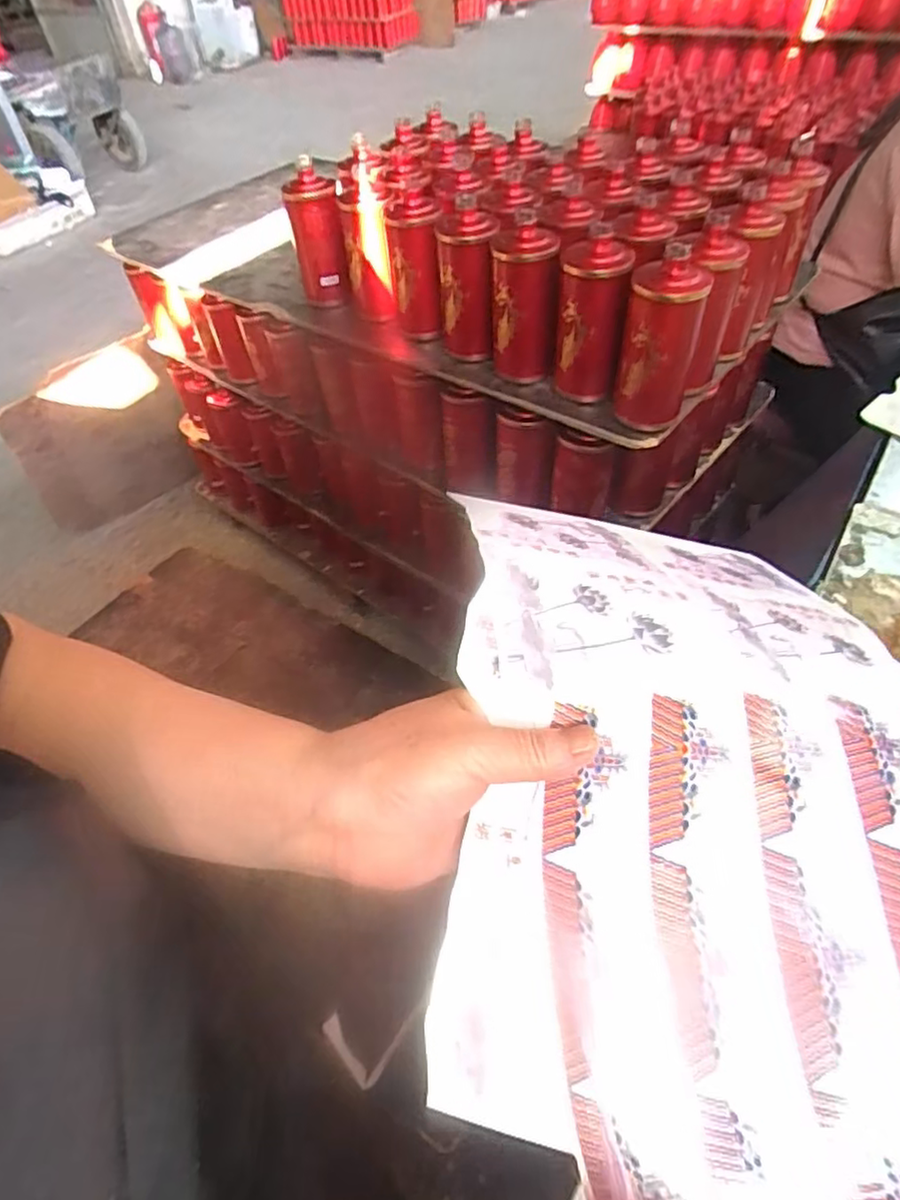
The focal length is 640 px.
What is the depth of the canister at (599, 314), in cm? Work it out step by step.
Edge pixels: (605, 224), (573, 401)
Physical size: about 22.9 cm
Apparent size = sqrt((605 - 573)^2 + (401 - 224)^2) = 180 px
Depth = focal length * physical size / apparent size = 640 * 22.9 / 180 = 81.4 cm
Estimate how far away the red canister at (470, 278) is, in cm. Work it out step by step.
Edge pixels: (466, 194), (466, 362)
Physical size: about 24.1 cm
Apparent size = 362 - 194 = 168 px
Depth = focal length * physical size / apparent size = 640 * 24.1 / 168 = 91.8 cm
